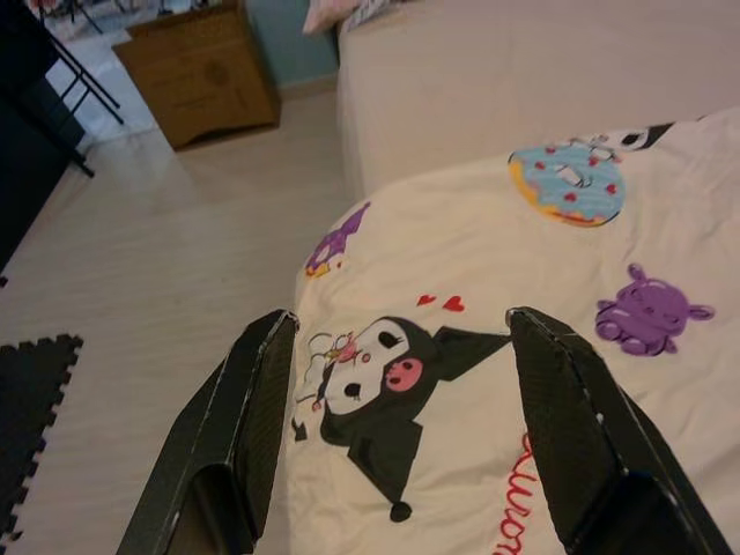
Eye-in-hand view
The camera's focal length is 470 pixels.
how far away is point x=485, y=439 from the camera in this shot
approx. 43.2 cm
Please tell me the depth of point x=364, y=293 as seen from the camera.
approx. 56.9 cm
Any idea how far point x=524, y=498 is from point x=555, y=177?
approx. 38.4 cm
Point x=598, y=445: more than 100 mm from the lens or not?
nope
